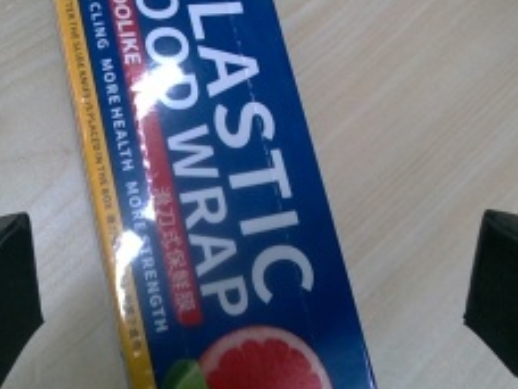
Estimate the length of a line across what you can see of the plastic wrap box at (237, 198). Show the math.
Real span ≈ 5.1 cm
Opposite edges: (99, 226), (322, 182)
Span in pixels = √((322 - 99)² + (226 - 182)²) = 227 px
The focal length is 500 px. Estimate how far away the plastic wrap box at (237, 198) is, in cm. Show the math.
Distance from the camera = focal length · real span / span in pixels = 500 · 5.1 / 227 = 11.2 cm
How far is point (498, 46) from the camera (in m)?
0.20
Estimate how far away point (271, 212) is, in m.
0.11
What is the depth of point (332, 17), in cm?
18.6
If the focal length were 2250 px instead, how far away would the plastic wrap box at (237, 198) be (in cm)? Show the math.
Distance from the camera = focal length · real span / span in pixels = 2250 · 5.1 / 227 = 50.6 cm
